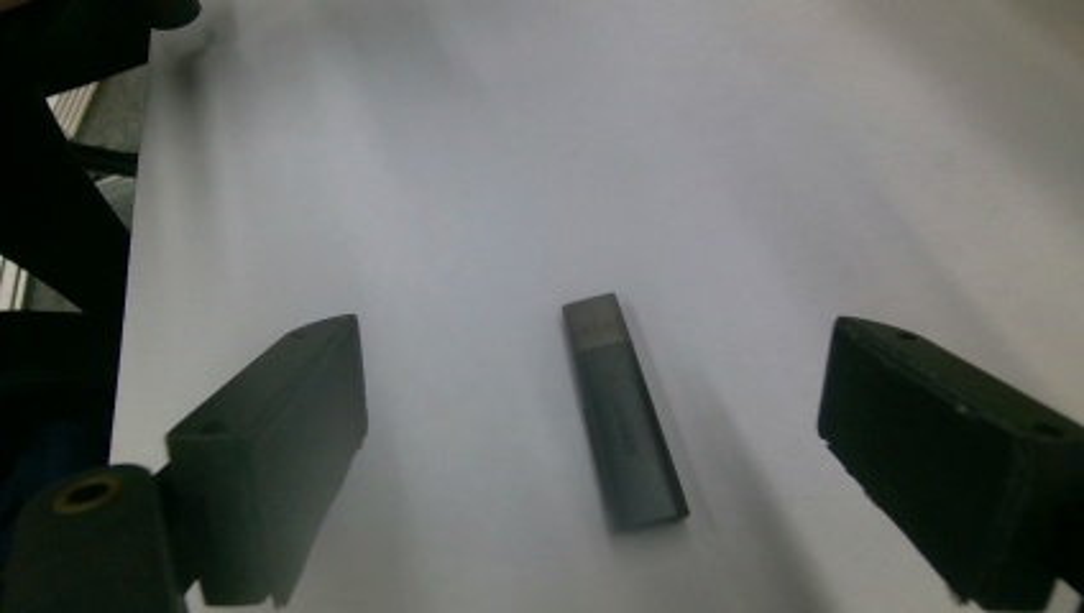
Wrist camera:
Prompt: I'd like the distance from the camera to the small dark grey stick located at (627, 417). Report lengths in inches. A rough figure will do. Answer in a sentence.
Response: Looking through the camera, the small dark grey stick located at (627, 417) is about 5 in away.

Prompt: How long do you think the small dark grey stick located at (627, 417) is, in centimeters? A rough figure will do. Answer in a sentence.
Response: Judging from the image, the small dark grey stick located at (627, 417) is about 6 cm long.

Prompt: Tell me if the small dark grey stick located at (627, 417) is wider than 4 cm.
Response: Nope.

